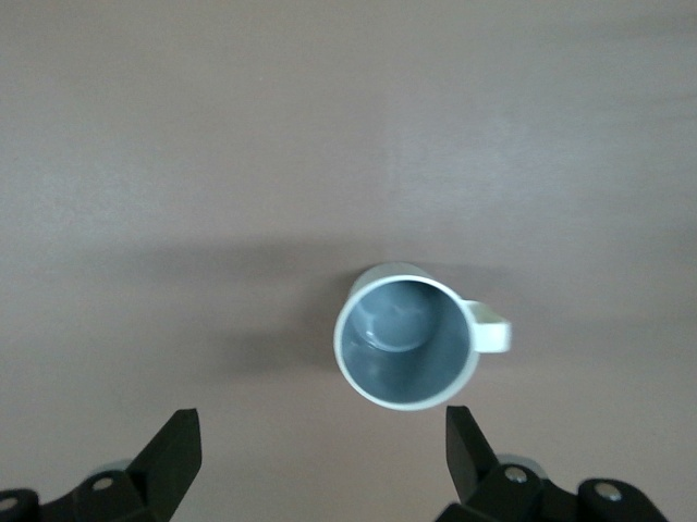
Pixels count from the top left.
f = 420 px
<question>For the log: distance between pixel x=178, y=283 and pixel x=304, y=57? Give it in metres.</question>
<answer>0.201 metres or so.</answer>
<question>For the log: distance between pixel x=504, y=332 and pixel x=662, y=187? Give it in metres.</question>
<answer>0.173 metres or so.</answer>
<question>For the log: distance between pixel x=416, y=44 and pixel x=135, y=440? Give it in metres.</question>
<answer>0.394 metres or so.</answer>
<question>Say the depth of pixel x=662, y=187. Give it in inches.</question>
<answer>Estimated at 12.1 inches.</answer>
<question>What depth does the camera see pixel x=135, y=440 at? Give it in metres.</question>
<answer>Depth: 0.359 metres.</answer>
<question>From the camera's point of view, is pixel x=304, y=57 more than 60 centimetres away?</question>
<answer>No</answer>
